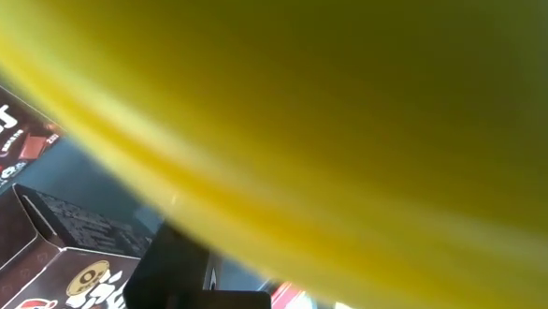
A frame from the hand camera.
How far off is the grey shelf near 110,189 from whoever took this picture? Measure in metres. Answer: 0.263m
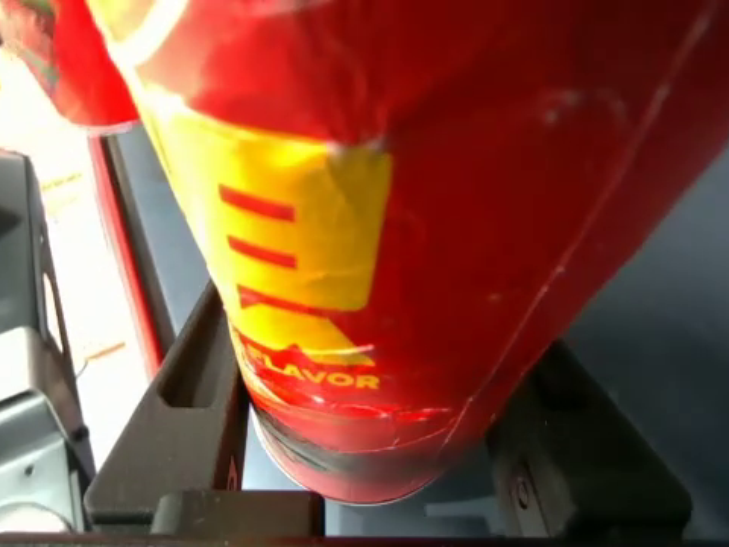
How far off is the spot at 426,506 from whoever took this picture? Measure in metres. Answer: 0.165m
